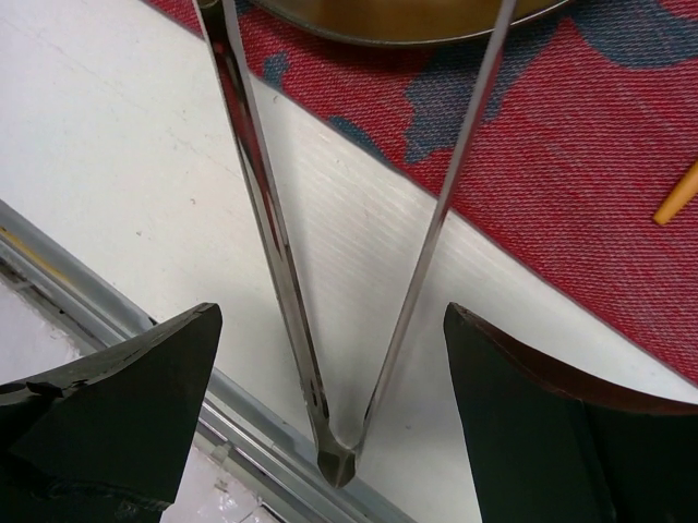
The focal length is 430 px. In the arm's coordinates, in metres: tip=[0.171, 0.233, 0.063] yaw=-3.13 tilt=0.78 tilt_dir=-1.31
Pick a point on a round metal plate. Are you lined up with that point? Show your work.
Round metal plate: at (366, 22)
Spot straight below the gripper: (363, 288)
Gap right in the image ≈ 0.008 m
Gap up in the image ≈ 0.103 m
Image right, in the arm's axes = (cos(yaw), sin(yaw)) = (cos(-3.13), sin(-3.13)) = (-1.000, -0.012)
Image up, in the arm's axes = (-sin(yaw), cos(yaw)) = (0.012, -1.000)
Move = gap right · image right + gap up · image up = 0.008 · (-1.000, -0.012) + 0.103 · (0.012, -1.000) = (-0.007, -0.103) m
Target = tip + move = (0.171, 0.233) + (-0.007, -0.103) = (0.164, 0.130) m
Distance to move = √((-0.007)² + (-0.103)²) = 0.103 m
Lined up (within 0.02 m)? 0.103 ≥ 0.02, so no
